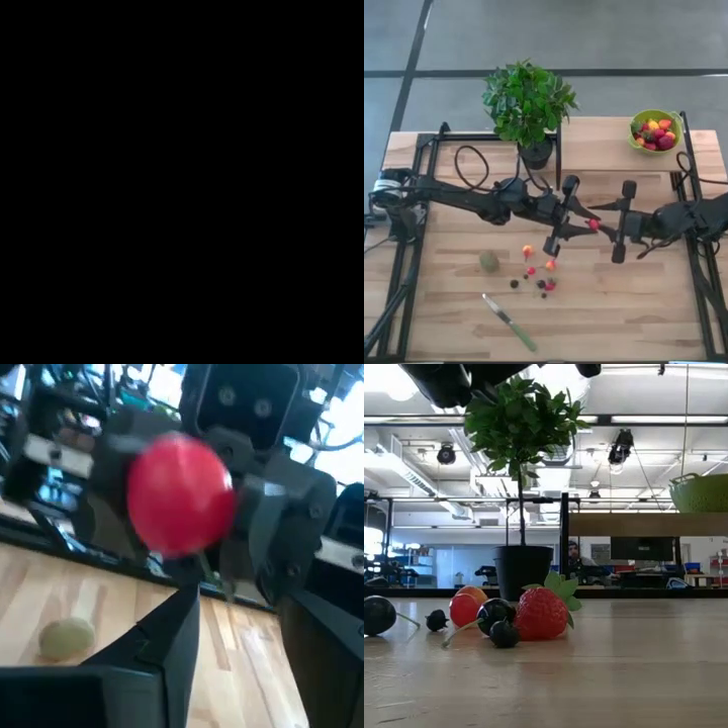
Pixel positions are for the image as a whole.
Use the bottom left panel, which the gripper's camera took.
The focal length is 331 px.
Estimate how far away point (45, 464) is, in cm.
14.7
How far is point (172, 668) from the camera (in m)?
0.068
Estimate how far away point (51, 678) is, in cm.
3.5
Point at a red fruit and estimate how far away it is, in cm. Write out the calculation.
Pixel: (181, 496)
Endpoints: (146, 446), (209, 545)
Span in pixels = √((209 - 146)² + (545 - 446)²) = 117 px
True span ≈ 2.7 cm
Depth = focal length × true span / span in pixels = 331 × 2.7 / 117 = 7.6 cm
